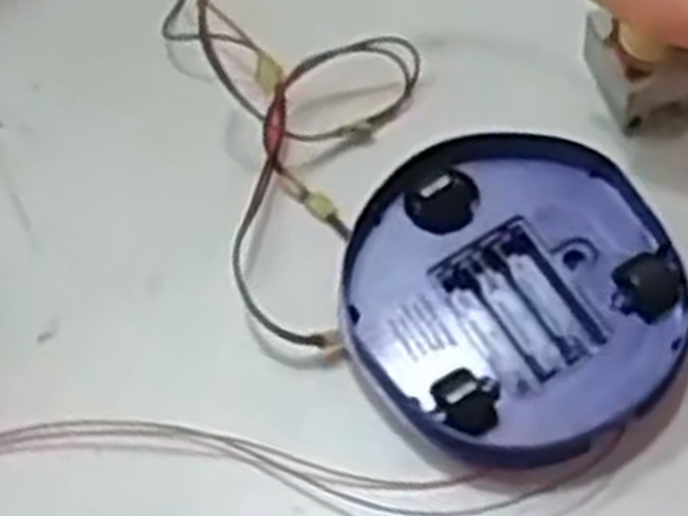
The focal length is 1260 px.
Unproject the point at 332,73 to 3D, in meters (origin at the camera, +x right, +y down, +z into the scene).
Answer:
(-0.003, -0.067, 0.466)

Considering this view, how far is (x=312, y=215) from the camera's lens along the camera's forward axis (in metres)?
0.448

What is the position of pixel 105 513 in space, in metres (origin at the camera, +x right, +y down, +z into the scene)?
(-0.072, 0.079, 0.399)

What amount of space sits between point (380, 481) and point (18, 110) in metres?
0.199

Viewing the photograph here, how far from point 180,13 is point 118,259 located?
0.318ft

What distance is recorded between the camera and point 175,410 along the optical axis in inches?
16.31

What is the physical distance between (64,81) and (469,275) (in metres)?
0.174

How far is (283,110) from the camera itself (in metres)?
0.459

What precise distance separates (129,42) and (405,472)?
20.5cm

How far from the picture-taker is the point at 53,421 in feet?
1.364

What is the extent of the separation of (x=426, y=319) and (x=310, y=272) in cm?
5.4

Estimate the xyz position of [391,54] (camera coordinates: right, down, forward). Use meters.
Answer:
(0.018, -0.074, 0.462)

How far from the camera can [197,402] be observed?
41.5 cm

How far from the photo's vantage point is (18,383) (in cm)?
42.5

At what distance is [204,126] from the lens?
0.472m

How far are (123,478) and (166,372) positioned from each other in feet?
0.128

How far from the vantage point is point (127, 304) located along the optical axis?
44.1cm

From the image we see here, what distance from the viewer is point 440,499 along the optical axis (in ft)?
1.277
